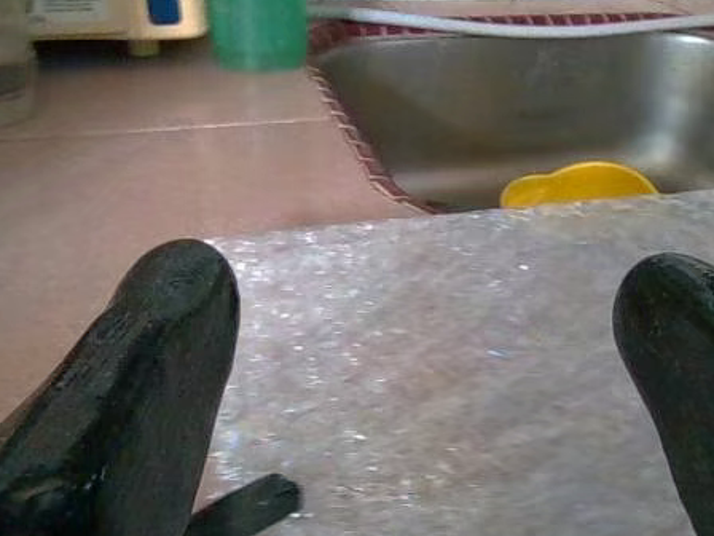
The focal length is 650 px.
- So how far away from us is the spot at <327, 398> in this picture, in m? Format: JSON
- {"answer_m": 0.159}
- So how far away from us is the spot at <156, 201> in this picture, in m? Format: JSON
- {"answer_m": 0.265}
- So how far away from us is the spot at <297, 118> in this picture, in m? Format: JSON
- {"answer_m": 0.345}
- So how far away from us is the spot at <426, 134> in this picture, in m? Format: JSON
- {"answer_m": 0.561}
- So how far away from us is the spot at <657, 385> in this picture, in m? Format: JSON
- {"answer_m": 0.091}
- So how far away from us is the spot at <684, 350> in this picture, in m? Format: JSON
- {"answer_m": 0.084}
